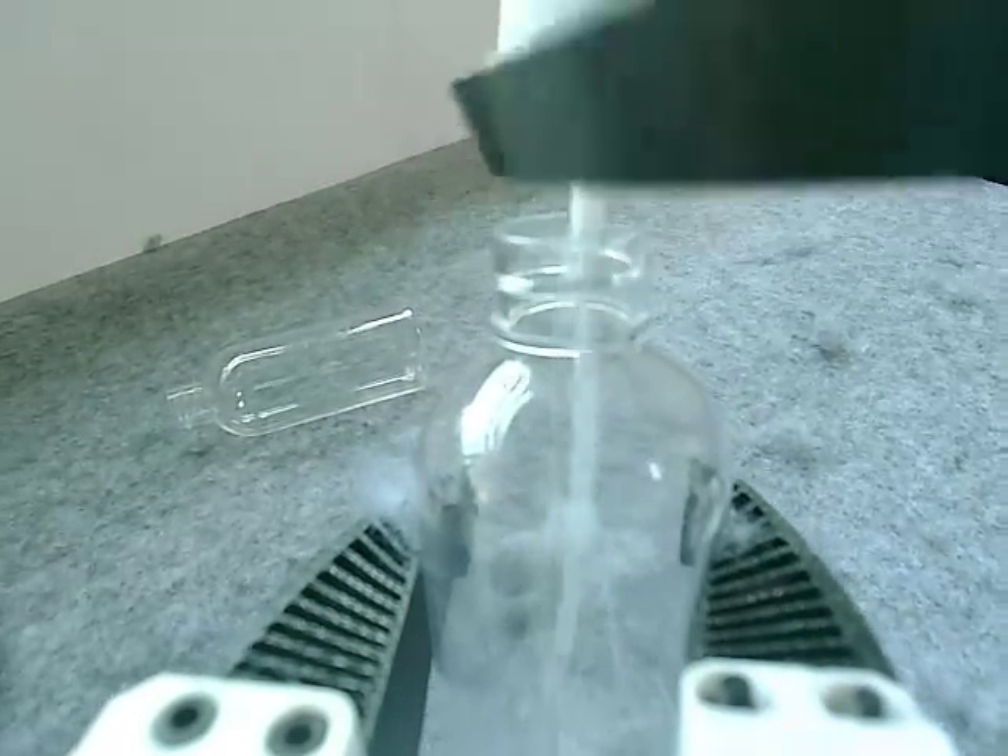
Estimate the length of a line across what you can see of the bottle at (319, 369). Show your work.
Real size ≈ 12.1 cm
Edges: (176, 409), (420, 342)
Size in the image = √((420 - 176)² + (409 - 342)²) = 253 px
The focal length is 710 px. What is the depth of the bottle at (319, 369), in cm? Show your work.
Depth = focal length × real size / size in the image = 710 × 12.1 / 253 = 34.0 cm
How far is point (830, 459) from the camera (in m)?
0.300
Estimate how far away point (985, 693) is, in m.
0.216
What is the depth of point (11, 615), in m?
0.246
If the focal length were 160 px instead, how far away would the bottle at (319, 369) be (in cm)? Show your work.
Depth = focal length × real size / size in the image = 160 × 12.1 / 253 = 7.7 cm
